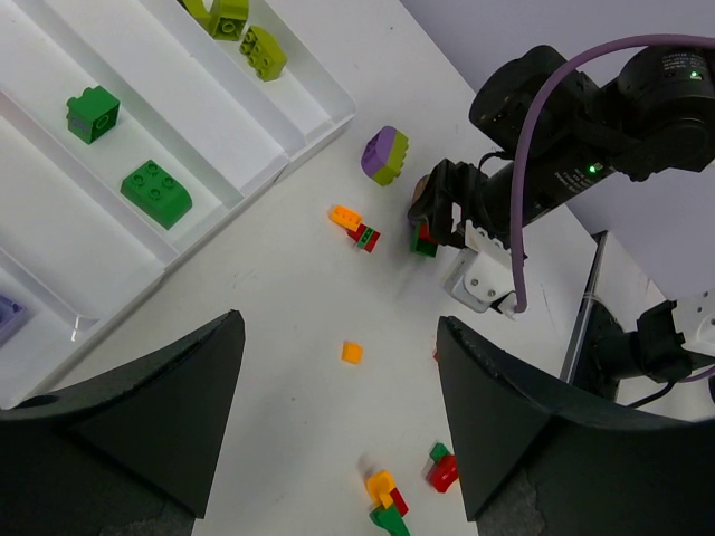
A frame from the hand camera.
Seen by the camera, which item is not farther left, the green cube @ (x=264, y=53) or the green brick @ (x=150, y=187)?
the green cube
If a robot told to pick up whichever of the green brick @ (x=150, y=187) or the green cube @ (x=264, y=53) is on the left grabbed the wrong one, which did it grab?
the green cube
